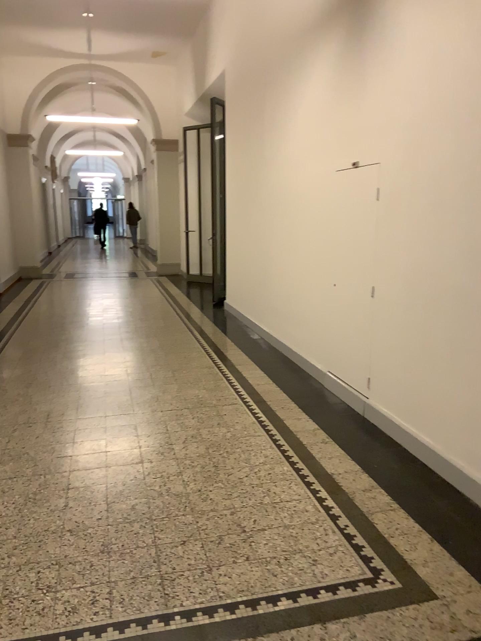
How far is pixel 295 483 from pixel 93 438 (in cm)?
136

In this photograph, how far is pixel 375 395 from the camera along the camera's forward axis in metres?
3.70

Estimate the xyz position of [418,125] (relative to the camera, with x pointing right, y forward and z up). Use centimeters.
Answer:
(100, 302, 110)

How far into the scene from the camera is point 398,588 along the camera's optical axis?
6.80ft

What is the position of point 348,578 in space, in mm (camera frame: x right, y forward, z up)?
(425, 2123, -1035)

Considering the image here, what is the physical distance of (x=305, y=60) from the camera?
4.61 meters

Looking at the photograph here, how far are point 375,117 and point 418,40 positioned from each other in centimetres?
57

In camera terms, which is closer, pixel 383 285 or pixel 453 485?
pixel 453 485

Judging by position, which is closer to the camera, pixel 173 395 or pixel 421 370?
pixel 421 370

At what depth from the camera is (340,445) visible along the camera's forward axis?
3312 millimetres

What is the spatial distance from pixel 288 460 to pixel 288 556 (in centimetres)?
89

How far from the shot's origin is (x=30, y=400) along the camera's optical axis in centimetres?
406

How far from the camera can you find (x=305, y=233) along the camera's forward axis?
4.82 meters

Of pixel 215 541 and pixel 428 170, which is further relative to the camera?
pixel 428 170

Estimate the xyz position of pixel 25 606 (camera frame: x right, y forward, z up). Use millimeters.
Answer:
(-805, 1982, -1069)

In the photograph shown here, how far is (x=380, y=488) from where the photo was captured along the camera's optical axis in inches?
110

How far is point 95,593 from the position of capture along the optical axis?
6.66 ft

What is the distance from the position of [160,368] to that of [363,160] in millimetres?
2535

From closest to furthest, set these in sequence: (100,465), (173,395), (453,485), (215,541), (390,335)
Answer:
1. (215,541)
2. (453,485)
3. (100,465)
4. (390,335)
5. (173,395)

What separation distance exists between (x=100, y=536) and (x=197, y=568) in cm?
51

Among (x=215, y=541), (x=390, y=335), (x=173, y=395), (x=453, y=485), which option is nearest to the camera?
(x=215, y=541)

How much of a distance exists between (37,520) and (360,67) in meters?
3.40

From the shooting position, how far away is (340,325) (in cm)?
419
